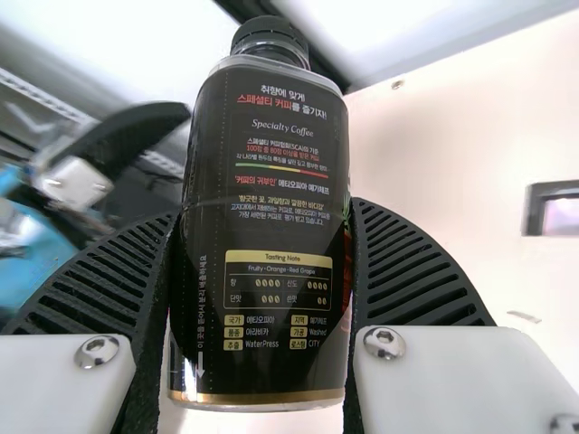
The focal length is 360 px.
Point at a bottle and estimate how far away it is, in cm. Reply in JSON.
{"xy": [260, 284], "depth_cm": 9.4}
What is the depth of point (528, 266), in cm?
29.8
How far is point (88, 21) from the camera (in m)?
0.748
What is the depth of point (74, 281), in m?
0.084
